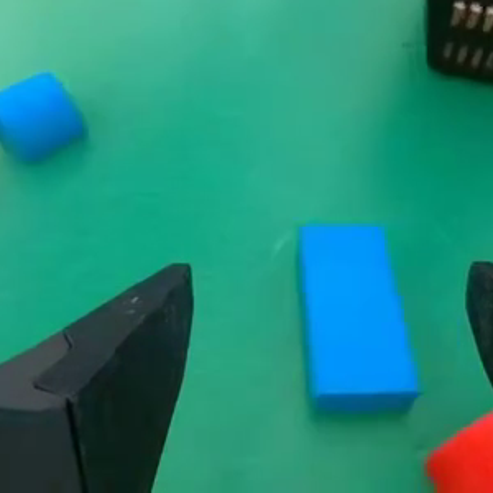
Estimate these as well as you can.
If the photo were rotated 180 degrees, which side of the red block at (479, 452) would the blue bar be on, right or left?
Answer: Right
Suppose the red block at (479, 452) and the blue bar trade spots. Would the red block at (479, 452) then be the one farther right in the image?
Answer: No
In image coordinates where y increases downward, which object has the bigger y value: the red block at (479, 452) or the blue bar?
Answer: The red block
